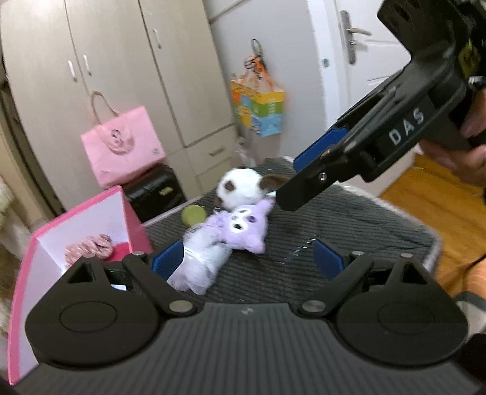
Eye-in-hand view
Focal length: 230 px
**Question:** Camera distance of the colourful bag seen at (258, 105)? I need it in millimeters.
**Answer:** The estimated depth of the colourful bag seen at (258, 105) from the camera is 858 mm.

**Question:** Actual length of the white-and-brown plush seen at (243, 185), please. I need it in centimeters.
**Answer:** The maximum extent of the white-and-brown plush seen at (243, 185) is roughly 10.8 cm.

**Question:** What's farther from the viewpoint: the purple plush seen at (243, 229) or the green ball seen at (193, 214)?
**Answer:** Between the purple plush seen at (243, 229) and the green ball seen at (193, 214), the object deeper in the scene is the green ball.

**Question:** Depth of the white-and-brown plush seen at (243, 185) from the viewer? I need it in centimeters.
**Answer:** From where the picture was taken, the white-and-brown plush seen at (243, 185) is about 34.0 cm away.

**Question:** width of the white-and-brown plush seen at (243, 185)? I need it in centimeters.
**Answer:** To fit around the white-and-brown plush seen at (243, 185), the fingers should spread 5.8 cm.

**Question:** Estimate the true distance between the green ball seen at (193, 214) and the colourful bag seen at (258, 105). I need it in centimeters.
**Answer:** The vector from the green ball seen at (193, 214) to the colourful bag seen at (258, 105) has a length of 63.8 cm.

